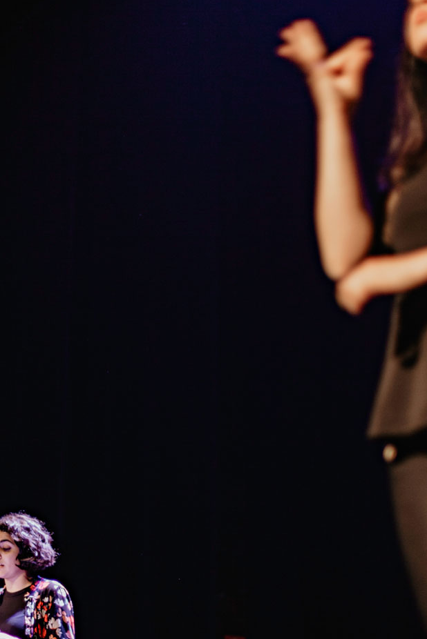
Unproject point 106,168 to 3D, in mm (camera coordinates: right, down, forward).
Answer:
(-675, -951, 8000)

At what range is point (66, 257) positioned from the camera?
7729 mm

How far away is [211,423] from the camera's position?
7875mm

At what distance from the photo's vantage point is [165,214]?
318 inches

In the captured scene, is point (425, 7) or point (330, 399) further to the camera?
point (330, 399)

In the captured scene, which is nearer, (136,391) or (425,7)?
(425,7)

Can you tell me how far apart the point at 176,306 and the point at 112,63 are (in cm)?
155

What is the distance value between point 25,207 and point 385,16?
2.44m

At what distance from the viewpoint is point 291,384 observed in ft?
25.8

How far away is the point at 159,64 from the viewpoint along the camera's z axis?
7900mm

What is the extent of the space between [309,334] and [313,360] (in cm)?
17

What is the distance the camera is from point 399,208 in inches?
61.6

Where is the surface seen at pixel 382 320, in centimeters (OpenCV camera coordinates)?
(105, 1, 770)

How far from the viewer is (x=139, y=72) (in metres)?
7.91

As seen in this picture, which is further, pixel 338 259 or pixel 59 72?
pixel 59 72

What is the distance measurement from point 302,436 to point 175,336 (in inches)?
40.8

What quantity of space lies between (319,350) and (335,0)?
2088mm

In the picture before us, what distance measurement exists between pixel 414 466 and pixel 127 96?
6783mm

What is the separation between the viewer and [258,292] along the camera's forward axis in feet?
26.4

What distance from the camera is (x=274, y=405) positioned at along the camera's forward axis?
311 inches

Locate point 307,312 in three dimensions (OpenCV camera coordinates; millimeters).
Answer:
(600, -45, 7903)
